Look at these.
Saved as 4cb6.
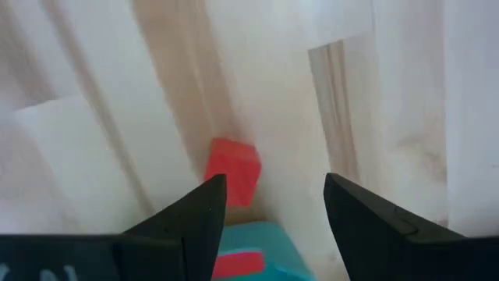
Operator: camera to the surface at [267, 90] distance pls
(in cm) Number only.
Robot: 16.3
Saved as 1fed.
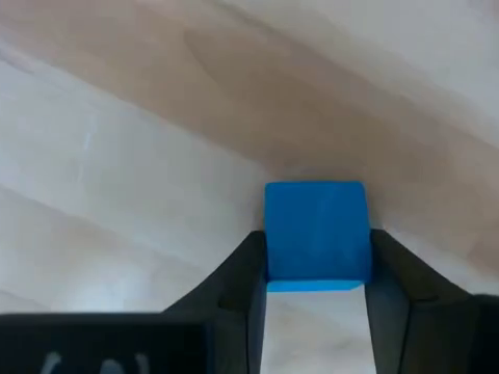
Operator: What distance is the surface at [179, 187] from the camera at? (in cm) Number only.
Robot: 11.3
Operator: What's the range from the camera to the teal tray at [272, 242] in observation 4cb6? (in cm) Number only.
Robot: 16.6
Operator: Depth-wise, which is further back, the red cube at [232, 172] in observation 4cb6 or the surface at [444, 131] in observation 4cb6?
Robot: surface at [444, 131] in observation 4cb6
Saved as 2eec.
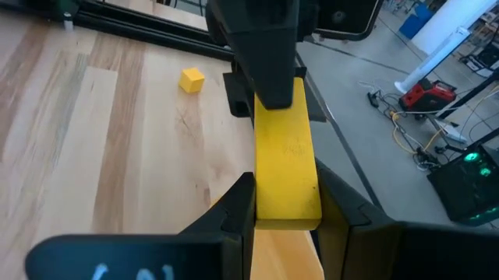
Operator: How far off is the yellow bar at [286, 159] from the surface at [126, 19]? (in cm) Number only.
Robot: 52.8
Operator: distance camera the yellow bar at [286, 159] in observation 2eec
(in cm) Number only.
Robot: 10.9
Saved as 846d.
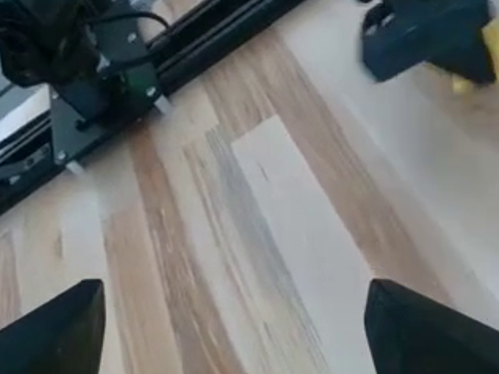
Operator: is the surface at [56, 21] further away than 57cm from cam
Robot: No
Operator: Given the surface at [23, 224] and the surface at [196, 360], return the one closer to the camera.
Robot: surface at [196, 360]
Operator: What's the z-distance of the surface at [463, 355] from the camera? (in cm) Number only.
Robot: 7.7
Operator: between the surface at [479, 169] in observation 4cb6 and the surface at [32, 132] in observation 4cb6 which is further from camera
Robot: surface at [479, 169] in observation 4cb6
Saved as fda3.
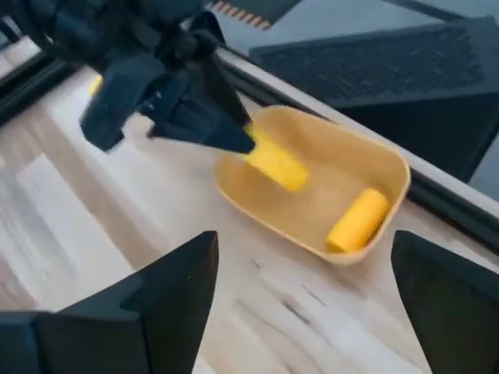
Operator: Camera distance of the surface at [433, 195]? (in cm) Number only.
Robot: 29.0
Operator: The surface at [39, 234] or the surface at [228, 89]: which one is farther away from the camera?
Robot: surface at [39, 234]
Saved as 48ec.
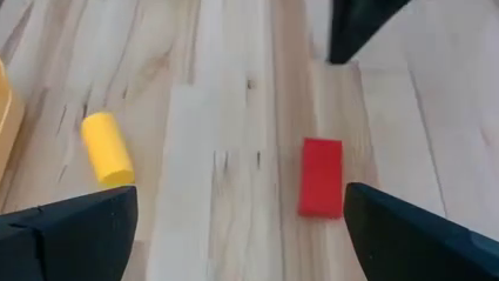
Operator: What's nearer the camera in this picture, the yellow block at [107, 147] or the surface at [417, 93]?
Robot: yellow block at [107, 147]
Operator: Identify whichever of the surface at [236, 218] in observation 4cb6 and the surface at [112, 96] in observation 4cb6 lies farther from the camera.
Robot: surface at [236, 218] in observation 4cb6
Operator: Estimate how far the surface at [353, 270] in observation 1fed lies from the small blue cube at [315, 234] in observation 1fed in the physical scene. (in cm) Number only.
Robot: 1.7
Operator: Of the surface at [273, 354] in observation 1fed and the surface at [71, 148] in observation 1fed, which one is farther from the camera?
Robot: surface at [273, 354] in observation 1fed
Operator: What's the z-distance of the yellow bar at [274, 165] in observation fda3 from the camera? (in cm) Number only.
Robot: 30.1
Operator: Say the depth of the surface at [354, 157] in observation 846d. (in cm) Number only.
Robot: 35.2
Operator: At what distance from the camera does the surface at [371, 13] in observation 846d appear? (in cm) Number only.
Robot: 26.9
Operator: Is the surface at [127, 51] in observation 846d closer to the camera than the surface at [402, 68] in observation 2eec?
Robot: Yes
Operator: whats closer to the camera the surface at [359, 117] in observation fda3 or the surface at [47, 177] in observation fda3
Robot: surface at [47, 177] in observation fda3
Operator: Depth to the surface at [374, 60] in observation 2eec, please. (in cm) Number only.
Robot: 334.6
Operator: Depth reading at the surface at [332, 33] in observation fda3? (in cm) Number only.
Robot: 160.9
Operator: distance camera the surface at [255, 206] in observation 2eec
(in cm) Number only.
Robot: 9.3
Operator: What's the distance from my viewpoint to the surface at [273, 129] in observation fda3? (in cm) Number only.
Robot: 33.2
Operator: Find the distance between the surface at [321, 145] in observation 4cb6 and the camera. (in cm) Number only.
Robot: 18.0
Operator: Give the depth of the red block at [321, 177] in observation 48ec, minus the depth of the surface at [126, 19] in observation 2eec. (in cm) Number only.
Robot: -19.6
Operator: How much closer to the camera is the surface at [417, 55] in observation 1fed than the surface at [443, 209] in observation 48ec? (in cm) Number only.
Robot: 20.7
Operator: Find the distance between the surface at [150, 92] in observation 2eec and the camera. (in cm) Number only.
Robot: 41.4
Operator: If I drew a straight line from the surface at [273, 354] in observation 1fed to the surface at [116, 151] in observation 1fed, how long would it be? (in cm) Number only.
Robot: 10.0
